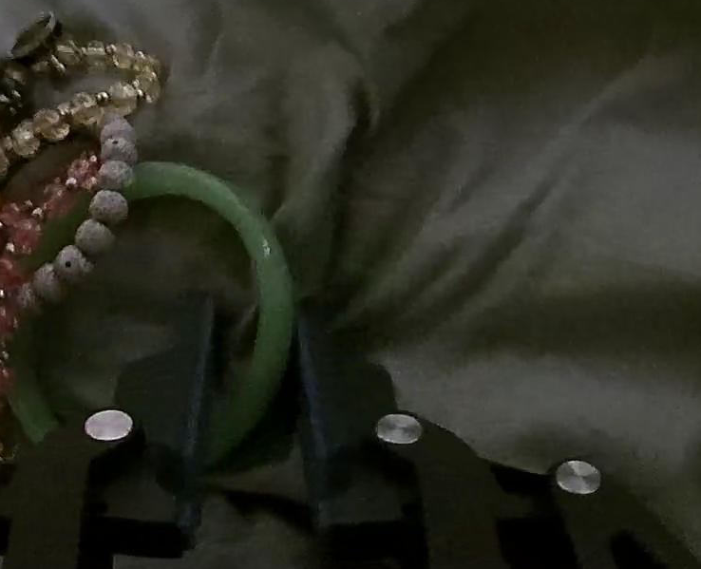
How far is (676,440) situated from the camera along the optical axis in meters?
0.093

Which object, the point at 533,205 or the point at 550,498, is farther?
the point at 533,205

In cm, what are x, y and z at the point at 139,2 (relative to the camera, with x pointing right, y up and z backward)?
(-6.4, 8.6, -15.7)

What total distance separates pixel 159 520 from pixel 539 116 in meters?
0.109

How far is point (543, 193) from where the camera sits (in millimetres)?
114

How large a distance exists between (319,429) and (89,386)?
0.060 m

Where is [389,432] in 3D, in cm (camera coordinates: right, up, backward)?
(0.6, -2.1, -8.3)

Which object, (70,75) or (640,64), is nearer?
(640,64)

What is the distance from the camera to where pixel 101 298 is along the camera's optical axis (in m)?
0.123

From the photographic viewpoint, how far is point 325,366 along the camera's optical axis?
0.329 ft

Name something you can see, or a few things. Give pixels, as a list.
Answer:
- green bangle [272, 312]
- white bead strand [102, 210]

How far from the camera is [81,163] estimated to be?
0.135 metres

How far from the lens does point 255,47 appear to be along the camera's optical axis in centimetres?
14.0

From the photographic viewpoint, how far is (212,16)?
148 millimetres

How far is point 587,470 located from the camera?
3.04 inches

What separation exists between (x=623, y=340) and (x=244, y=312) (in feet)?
0.246

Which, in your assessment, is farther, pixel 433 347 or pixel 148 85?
pixel 148 85

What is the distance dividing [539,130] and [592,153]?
0.014 m
